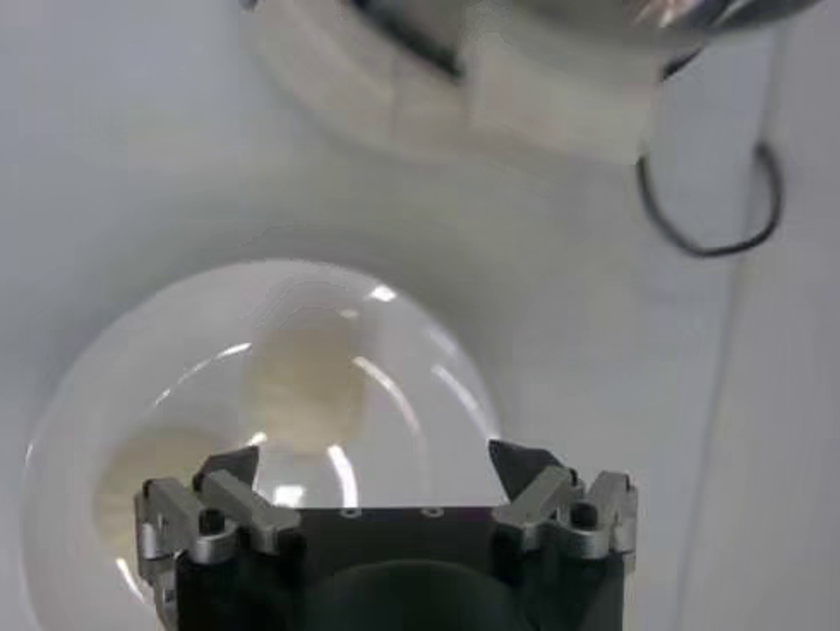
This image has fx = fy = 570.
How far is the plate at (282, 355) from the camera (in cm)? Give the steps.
Real span: about 29.1 cm
Opposite edges: (21, 508), (459, 347)
Span in the image = sqrt((459 - 21)^2 + (508 - 347)^2) = 467 px
Distance from the camera = focal length * real span / span in the image = 570 * 29.1 / 467 = 35.5 cm
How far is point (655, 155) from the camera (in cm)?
46.9
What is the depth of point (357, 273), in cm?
36.9
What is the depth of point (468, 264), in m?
0.424
